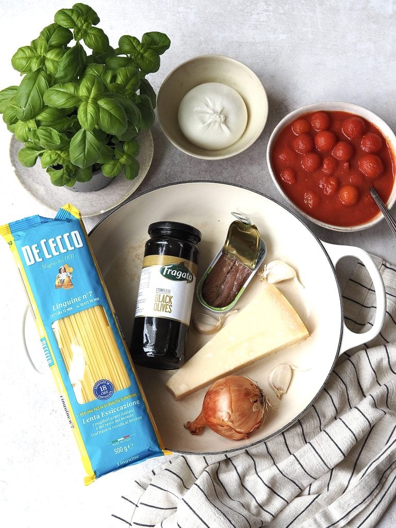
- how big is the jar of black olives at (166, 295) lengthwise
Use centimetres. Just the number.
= 15.7
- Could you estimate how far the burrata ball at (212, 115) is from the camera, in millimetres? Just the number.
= 813
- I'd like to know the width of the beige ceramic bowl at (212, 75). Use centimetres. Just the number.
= 12.9
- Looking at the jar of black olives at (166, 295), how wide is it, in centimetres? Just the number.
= 5.8
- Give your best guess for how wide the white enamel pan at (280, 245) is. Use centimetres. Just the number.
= 30.2
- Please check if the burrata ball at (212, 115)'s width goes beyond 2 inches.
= Yes
